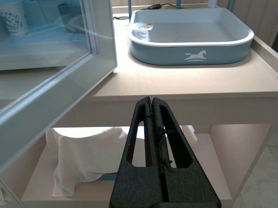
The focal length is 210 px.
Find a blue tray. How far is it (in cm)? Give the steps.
Location: (216, 54)
Edge pixels: (129, 38), (254, 34)
Apparent size = sqrt((254 - 129)**2 + (38 - 34)**2) = 125 px
Actual size ~ 32.6 cm
Distance = focal length * actual size / apparent size = 210 * 32.6 / 125 = 54.8 cm
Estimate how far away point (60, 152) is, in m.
0.76
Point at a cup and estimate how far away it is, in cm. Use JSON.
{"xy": [13, 18], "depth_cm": 58.3}
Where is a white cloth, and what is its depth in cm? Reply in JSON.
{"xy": [82, 159], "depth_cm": 76.5}
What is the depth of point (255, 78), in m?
0.49
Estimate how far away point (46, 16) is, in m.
0.66
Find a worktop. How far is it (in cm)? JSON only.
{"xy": [200, 80], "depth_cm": 49.2}
